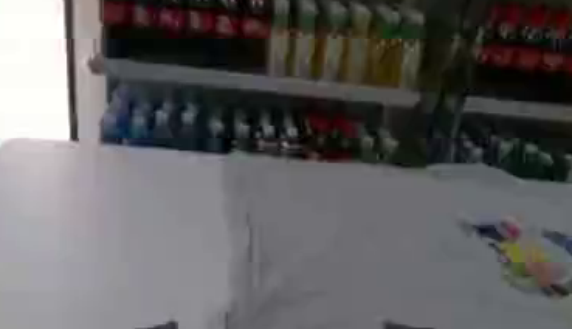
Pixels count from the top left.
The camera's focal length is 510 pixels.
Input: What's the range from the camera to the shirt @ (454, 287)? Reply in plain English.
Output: The shirt @ (454, 287) appears at a camera distance of 43.6 cm.
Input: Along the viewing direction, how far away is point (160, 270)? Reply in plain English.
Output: The scene depth at point (160, 270) is 39.8 cm.
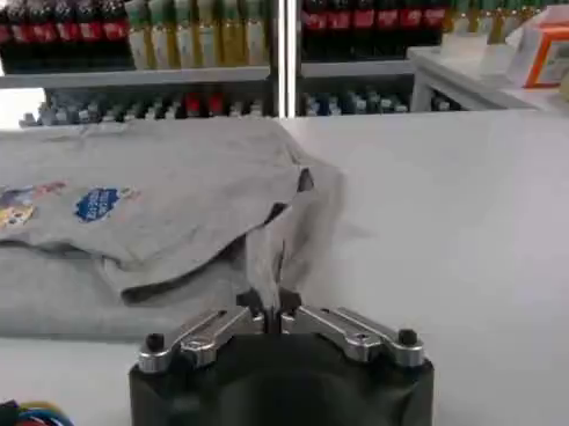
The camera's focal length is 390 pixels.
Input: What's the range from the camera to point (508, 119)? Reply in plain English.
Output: Point (508, 119) appears at a camera distance of 51.7 cm.
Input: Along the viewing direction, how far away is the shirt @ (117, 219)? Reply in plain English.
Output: The scene depth at the shirt @ (117, 219) is 28.9 cm.
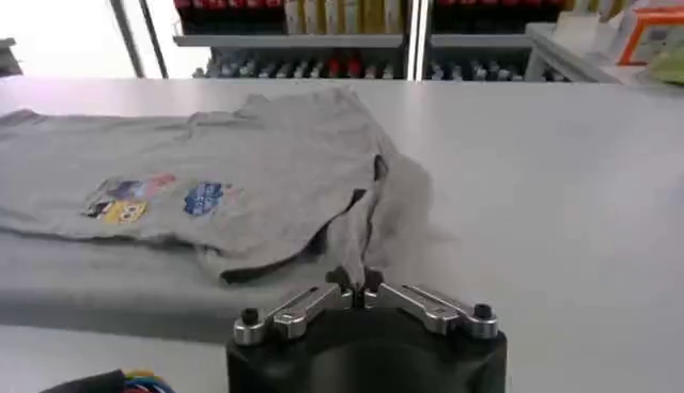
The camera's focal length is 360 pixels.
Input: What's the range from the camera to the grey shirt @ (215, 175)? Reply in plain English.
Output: The grey shirt @ (215, 175) appears at a camera distance of 37.6 cm.
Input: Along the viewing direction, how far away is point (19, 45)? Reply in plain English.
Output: The scene depth at point (19, 45) is 217.7 cm.
